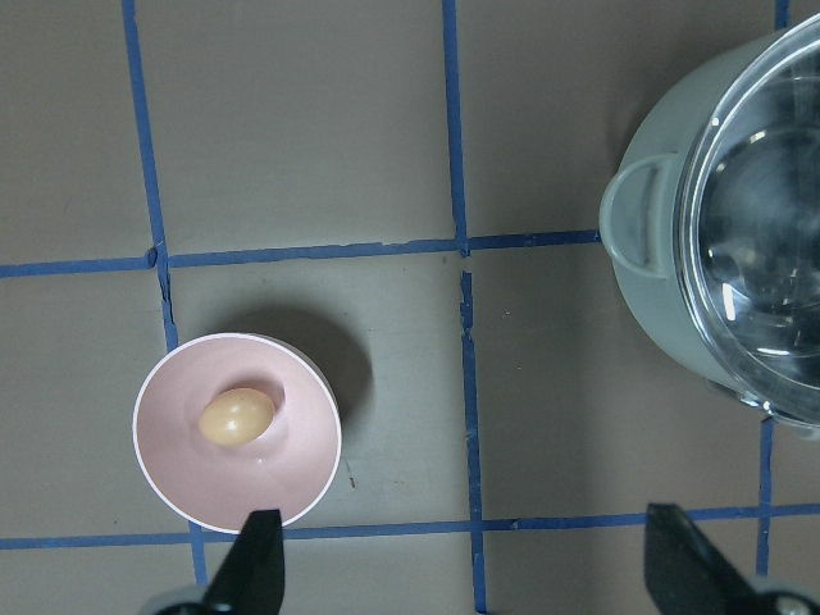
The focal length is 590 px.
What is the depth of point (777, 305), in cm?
42.7
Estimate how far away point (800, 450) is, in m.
0.487
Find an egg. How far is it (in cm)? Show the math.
Pixel: (237, 417)
Edges: (202, 434), (270, 399)
Apparent size = √((270 - 202)² + (434 - 399)²) = 76 px
True size ≈ 5.7 cm
Distance from the camera = focal length · true size / apparent size = 590 · 5.7 / 76 = 44.2 cm
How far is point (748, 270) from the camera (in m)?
0.427
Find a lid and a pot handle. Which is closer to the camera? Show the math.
Lid: pixel (750, 188), depth ≈ 41.9 cm
Pot handle: pixel (624, 224), depth ≈ 37.3 cm
Comparison: 37.3 < 41.9
Closer to the camera: pot handle
